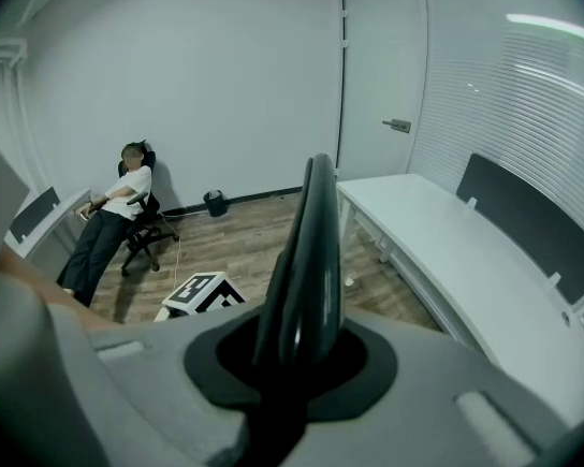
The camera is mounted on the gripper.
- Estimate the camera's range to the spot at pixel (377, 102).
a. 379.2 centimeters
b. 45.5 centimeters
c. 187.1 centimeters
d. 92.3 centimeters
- d
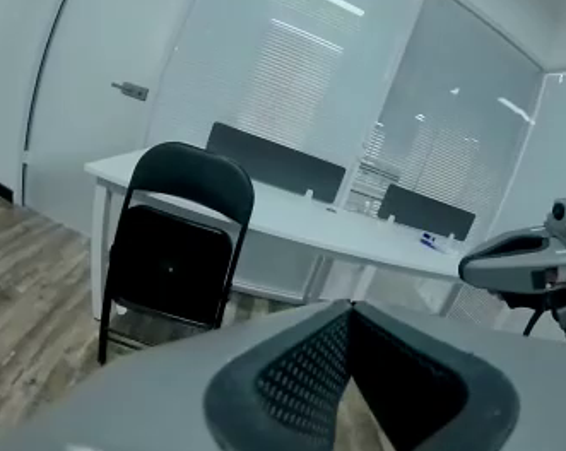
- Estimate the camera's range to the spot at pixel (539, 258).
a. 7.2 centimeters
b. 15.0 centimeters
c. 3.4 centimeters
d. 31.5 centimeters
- b
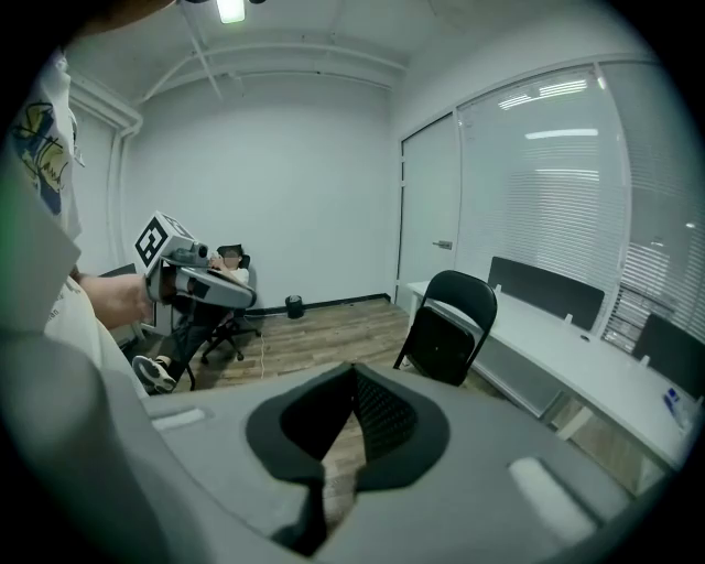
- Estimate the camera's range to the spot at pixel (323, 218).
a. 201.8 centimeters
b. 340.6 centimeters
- a
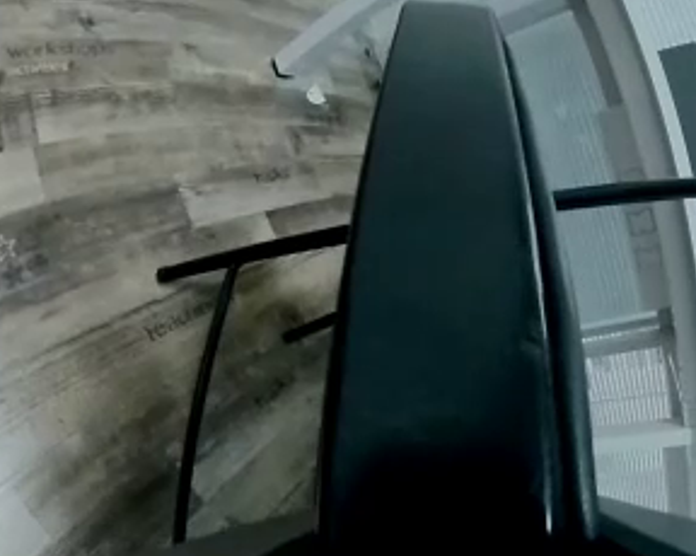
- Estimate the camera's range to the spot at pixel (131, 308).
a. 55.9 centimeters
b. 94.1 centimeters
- a
